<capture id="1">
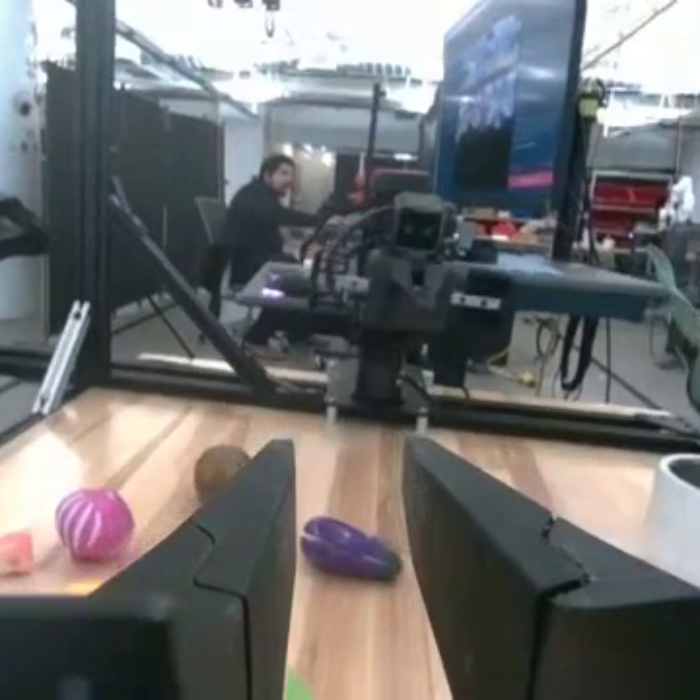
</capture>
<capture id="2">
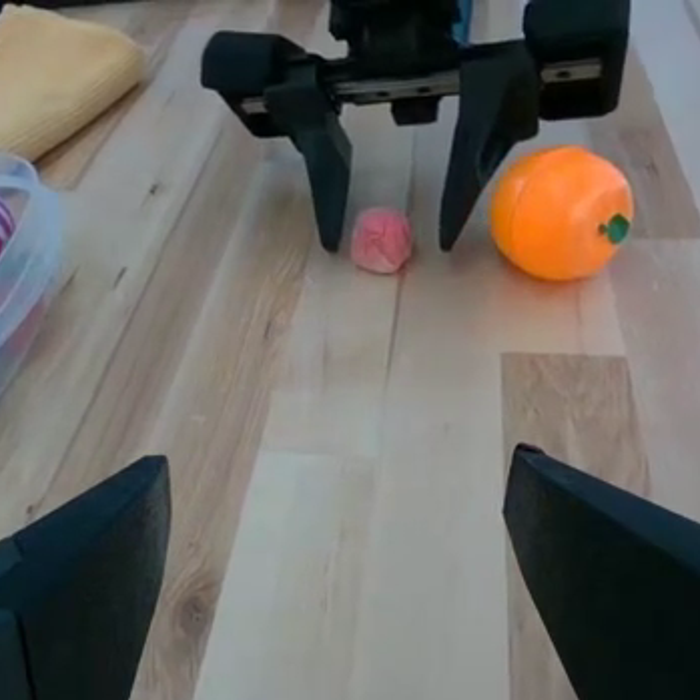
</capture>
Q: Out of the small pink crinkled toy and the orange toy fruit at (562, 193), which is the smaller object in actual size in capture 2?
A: small pink crinkled toy
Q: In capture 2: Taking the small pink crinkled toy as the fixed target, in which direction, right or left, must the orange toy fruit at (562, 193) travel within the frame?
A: left
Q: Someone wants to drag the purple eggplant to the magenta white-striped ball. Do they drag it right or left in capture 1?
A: left
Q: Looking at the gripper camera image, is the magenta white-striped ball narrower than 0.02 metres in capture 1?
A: No
